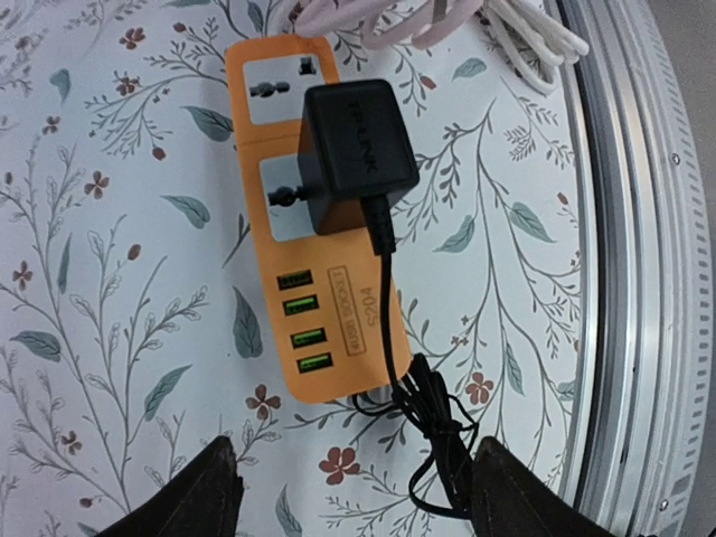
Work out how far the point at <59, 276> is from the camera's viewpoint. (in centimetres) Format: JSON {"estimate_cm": 14.7}
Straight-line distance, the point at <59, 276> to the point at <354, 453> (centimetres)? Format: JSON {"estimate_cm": 16.5}
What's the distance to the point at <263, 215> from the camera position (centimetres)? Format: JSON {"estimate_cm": 14.0}
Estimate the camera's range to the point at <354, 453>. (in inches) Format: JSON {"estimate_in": 6.4}
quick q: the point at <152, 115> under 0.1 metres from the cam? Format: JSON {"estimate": false}
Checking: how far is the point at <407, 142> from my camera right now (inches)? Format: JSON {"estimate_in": 4.0}
